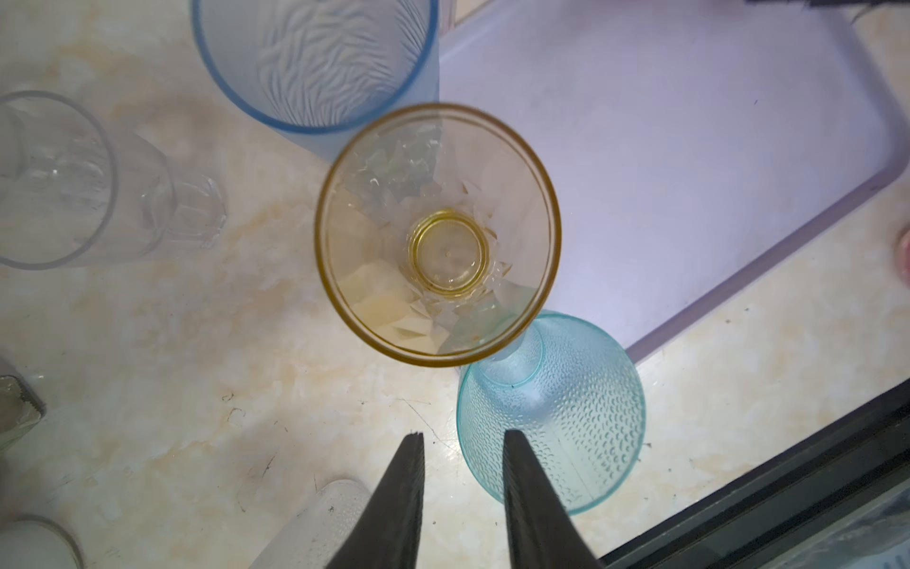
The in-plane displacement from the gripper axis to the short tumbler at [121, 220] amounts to 17.7 cm to the left and 3.5 cm up.
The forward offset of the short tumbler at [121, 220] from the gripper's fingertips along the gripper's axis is 10.1 cm.
